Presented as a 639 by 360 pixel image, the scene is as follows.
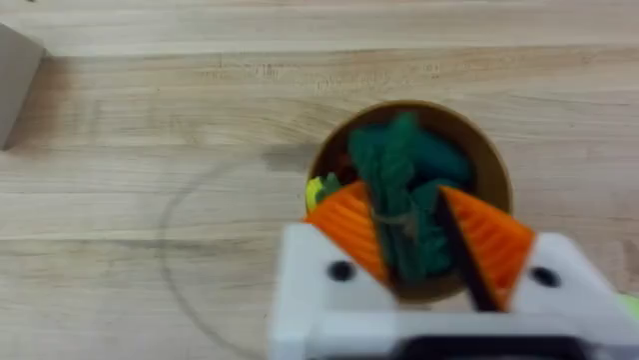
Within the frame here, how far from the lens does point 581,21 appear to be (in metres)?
0.34

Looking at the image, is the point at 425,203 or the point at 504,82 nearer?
the point at 425,203

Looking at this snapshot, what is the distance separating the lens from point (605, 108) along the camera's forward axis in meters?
0.34

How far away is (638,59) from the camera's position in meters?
0.34

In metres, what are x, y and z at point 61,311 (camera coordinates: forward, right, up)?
(0.351, -0.247, -0.123)

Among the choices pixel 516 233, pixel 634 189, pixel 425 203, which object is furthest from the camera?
pixel 634 189

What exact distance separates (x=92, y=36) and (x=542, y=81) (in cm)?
44.5

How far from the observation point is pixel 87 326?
0.35 meters

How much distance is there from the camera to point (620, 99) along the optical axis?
0.34m

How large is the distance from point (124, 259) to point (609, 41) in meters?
0.51

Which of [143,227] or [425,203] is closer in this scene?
[425,203]

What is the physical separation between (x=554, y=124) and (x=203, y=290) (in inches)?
14.41

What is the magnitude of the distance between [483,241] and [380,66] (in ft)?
0.83

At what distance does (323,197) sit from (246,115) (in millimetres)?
169

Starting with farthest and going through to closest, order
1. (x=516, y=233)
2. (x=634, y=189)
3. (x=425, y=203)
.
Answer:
(x=634, y=189) → (x=425, y=203) → (x=516, y=233)

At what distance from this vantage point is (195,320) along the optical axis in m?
0.34

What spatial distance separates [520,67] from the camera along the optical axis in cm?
34.5

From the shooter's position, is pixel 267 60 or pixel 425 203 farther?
pixel 267 60

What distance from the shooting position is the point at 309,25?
0.36m

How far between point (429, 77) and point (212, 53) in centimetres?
21.5

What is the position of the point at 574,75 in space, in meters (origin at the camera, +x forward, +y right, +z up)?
(0.342, 0.243, 0.102)

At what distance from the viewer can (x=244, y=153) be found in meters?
0.35

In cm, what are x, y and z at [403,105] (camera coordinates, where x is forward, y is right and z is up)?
(25.3, 6.1, 5.4)
